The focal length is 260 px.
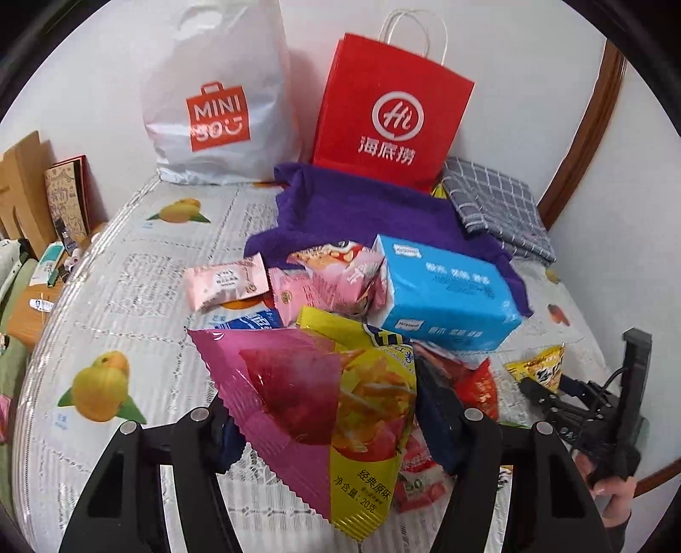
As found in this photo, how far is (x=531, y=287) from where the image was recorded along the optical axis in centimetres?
37.8

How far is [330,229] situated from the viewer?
0.323 m

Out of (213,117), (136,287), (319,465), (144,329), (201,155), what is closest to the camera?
(319,465)

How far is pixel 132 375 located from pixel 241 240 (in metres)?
0.182

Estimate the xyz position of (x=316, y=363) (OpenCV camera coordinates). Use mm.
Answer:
(-6, 22, 84)

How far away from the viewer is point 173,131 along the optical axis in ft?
0.884

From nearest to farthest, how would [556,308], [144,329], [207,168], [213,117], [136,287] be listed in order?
1. [144,329]
2. [136,287]
3. [213,117]
4. [207,168]
5. [556,308]

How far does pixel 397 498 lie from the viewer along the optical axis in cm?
13.0

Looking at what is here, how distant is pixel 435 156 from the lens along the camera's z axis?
0.381 m

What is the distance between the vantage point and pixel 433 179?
16.41 inches

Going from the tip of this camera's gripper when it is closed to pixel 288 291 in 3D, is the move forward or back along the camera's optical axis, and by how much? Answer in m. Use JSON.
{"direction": "forward", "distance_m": 0.087}

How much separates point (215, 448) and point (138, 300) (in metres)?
0.194

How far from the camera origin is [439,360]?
188 mm

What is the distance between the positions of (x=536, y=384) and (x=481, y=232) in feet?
0.912

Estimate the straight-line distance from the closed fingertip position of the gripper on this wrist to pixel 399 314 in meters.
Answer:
0.083

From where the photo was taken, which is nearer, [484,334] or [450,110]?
[484,334]

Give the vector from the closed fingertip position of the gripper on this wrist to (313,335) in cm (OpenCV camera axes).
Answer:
(-0.8, -1.9, -3.3)

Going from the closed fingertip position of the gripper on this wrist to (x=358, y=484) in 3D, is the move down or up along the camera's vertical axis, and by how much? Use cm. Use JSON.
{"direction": "down", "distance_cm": 3.0}

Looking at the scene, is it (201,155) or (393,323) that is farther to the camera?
(201,155)

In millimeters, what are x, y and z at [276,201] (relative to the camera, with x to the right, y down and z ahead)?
(-72, -117, 308)

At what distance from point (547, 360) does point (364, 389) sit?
254 mm

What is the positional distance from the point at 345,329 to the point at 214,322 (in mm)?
136

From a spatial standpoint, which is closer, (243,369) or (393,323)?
(243,369)

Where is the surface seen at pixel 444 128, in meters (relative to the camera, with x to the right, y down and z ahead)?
(0.182, -0.276, 0.340)

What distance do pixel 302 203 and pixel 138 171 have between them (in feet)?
1.432

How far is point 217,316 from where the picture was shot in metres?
0.204

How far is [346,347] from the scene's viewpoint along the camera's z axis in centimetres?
10.2
